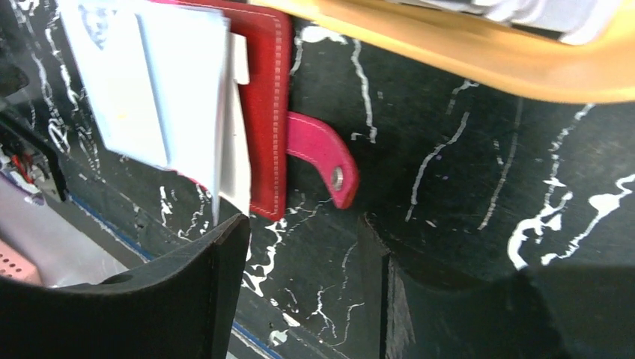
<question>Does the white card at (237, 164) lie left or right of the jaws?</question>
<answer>left</answer>
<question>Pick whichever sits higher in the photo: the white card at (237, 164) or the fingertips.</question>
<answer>the white card at (237, 164)</answer>
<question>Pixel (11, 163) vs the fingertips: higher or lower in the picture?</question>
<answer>higher</answer>
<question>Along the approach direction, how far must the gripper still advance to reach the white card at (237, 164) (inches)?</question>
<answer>1.2 inches</answer>
